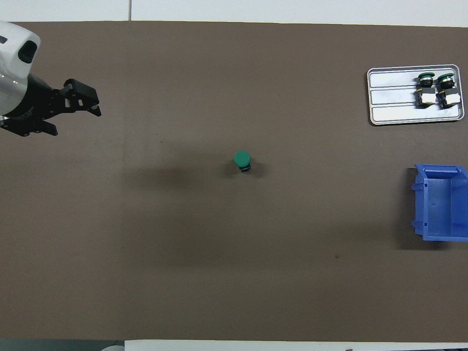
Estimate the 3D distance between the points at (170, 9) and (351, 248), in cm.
76.6
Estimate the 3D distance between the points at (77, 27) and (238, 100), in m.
0.460
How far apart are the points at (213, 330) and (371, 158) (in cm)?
56.9
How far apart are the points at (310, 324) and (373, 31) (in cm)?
75.0
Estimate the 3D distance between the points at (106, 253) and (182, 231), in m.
0.190
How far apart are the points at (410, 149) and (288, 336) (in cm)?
54.6
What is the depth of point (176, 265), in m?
0.840
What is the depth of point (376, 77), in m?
0.876
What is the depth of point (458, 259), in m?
0.838
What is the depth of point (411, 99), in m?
0.872
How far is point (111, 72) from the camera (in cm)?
87.6
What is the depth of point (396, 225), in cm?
84.4
